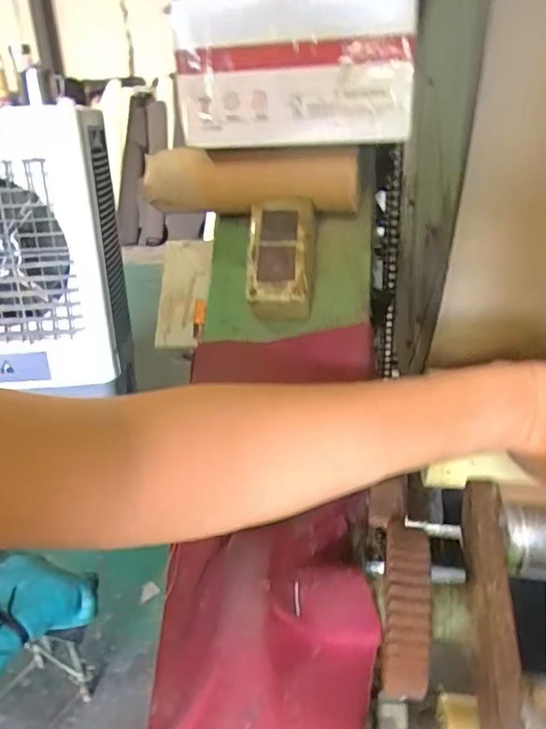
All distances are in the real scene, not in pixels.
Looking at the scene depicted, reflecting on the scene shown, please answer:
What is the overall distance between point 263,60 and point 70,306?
1956 mm

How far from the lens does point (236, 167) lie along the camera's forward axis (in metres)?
0.39

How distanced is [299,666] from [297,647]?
0.01 m

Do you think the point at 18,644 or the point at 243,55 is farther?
the point at 18,644

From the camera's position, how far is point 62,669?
1644mm

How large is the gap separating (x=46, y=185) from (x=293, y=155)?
1.88 metres

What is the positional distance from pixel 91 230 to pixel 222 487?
80.50 inches

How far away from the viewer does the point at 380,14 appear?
404 mm

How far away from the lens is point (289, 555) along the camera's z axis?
0.963 ft

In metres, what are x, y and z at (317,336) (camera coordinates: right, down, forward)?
(0.031, -0.020, 0.392)

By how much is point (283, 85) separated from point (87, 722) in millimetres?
1756

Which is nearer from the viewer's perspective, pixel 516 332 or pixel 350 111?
pixel 350 111

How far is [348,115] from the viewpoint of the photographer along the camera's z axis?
350mm

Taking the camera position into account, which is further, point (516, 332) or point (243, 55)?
point (516, 332)

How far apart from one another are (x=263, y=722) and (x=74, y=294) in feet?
6.67

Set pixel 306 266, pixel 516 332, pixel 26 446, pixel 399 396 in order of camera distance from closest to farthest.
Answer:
pixel 26 446 < pixel 399 396 < pixel 306 266 < pixel 516 332

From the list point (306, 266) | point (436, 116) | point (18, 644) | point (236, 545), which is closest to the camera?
point (236, 545)

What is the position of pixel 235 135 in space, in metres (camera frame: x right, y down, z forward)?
(-0.024, -0.149, 0.369)

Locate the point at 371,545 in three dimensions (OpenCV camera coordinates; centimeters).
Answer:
(6.0, 11.0, 34.3)

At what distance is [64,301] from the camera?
212.8cm

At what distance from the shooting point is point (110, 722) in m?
1.55

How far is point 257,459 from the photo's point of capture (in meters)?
0.30

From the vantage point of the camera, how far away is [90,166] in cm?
208.3
